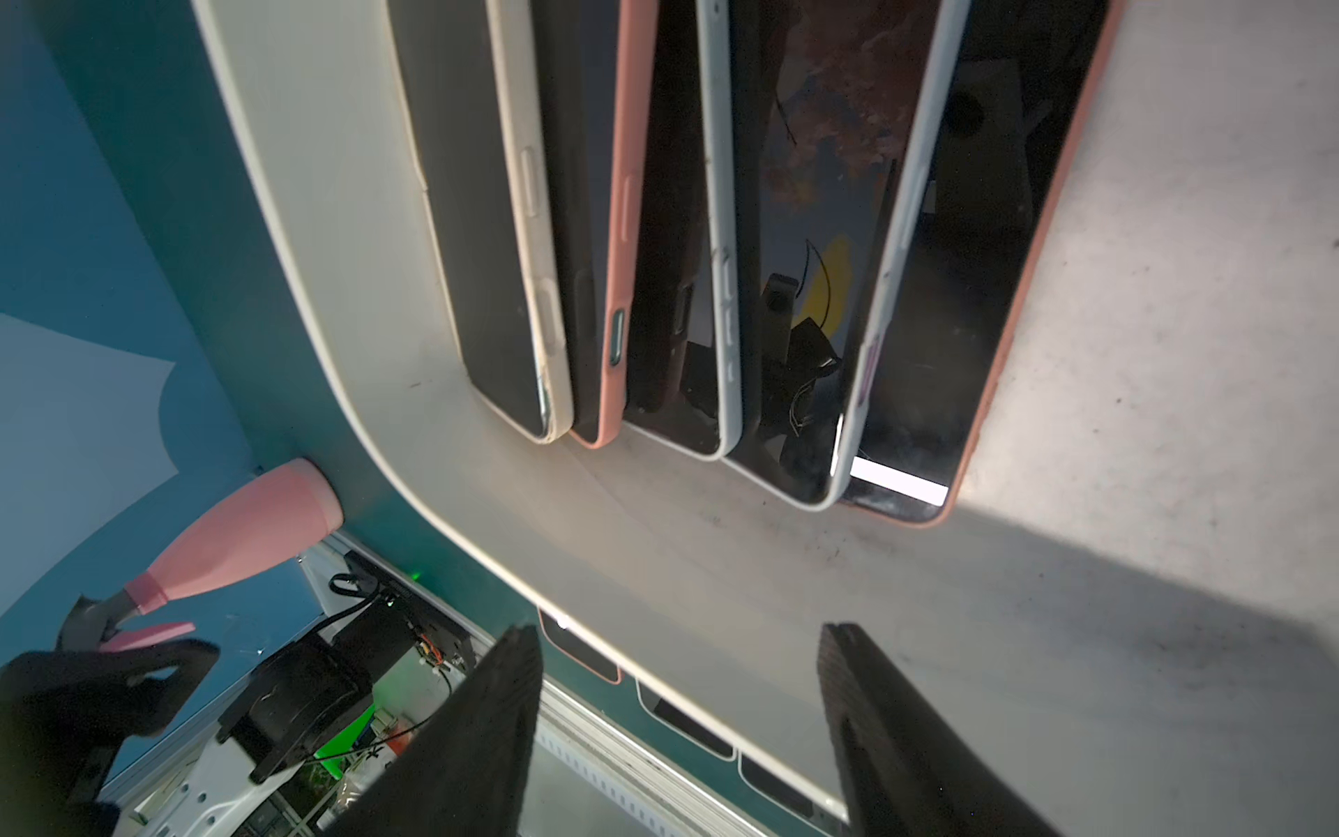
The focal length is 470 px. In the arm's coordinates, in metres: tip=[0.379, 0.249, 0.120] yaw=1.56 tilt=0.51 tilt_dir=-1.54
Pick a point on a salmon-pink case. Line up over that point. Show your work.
Salmon-pink case: pixel (965, 290)
Spot straight below the gripper: (783, 464)
Gap right in the image ~ 0.037 m
Gap up in the image ~ 0.054 m
Image right, in the arm's axes = (cos(yaw), sin(yaw)) = (cos(1.56), sin(1.56)) = (0.011, 1.000)
Image up, in the arm's axes = (-sin(yaw), cos(yaw)) = (-1.000, 0.011)
Move = gap right * image right + gap up * image up = 0.037 * (0.011, 1.000) + 0.054 * (-1.000, 0.011) = (-0.054, 0.038) m
Target = tip + move = (0.379, 0.249) + (-0.054, 0.038) = (0.325, 0.287) m
Distance to move = sqrt((-0.054)**2 + 0.038**2) = 0.066 m
Lined up already (within 0.02 m)? 0.066 >= 0.02, so no
